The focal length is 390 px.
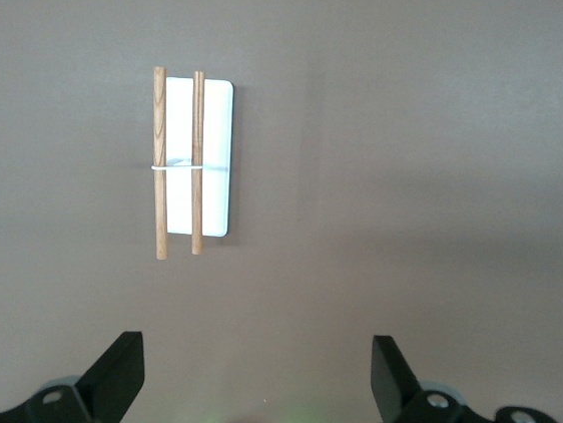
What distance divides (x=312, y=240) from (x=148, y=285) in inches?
11.33

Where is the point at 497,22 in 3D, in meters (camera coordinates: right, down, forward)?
(0.306, -0.267, 0.543)

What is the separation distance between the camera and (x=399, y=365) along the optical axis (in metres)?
0.125

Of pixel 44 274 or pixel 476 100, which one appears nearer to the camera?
pixel 476 100

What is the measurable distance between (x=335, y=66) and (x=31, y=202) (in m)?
0.536

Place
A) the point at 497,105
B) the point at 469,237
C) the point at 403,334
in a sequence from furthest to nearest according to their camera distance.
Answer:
the point at 403,334, the point at 469,237, the point at 497,105

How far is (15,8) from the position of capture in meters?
0.577

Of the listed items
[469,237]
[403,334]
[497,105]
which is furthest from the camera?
[403,334]

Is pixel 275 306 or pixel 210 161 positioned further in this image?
pixel 275 306

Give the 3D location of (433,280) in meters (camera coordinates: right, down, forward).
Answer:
(0.246, 0.111, 0.627)

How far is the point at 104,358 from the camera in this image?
12.7 cm

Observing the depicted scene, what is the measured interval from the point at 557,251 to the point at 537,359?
189mm

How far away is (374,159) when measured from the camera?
0.593m

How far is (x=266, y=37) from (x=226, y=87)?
0.093m

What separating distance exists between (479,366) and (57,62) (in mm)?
840

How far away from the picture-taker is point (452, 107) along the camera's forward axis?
1.873 ft

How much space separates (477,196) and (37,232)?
0.717 metres

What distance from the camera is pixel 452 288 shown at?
628 mm

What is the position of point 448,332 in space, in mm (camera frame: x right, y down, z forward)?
(278, 201, 643)

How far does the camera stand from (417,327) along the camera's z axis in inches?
25.40

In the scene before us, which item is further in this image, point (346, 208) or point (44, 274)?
point (44, 274)

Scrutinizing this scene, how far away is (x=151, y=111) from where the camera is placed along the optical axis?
59.8 centimetres

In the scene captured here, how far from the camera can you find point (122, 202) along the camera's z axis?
63.1 centimetres
